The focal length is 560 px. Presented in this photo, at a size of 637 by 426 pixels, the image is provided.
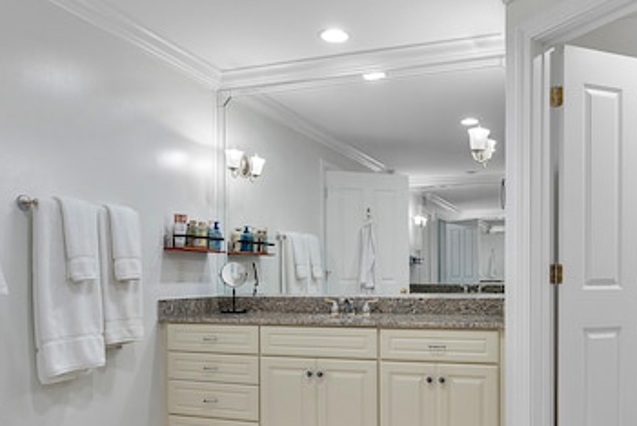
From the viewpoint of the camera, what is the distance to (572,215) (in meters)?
2.25

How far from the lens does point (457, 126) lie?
334cm

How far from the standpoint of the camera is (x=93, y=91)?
9.61ft

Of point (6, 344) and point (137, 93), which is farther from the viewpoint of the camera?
point (137, 93)

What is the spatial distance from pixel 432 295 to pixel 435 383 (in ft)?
2.22

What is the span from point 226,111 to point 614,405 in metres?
2.84

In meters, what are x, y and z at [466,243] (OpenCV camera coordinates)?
(0.84, 0.17, 3.10)

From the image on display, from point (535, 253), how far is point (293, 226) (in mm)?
1719

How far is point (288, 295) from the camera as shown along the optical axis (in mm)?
3493

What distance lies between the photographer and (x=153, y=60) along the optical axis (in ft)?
10.9

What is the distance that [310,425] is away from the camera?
2779 millimetres

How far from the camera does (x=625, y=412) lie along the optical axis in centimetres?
220

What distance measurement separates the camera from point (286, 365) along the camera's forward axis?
9.48ft

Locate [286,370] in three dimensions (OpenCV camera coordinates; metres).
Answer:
(-0.16, 0.82, 2.89)

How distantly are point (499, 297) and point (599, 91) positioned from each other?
3.71 ft

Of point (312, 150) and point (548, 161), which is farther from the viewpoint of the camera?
point (312, 150)

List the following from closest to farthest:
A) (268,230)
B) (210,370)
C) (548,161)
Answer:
(548,161) < (210,370) < (268,230)

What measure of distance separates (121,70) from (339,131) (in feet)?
4.14

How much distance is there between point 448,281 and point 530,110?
116 centimetres

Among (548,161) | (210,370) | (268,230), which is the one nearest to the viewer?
(548,161)

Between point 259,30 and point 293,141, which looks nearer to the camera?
point 259,30

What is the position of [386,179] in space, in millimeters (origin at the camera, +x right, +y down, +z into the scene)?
(426, -196, 3442)

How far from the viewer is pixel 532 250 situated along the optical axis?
2.21m
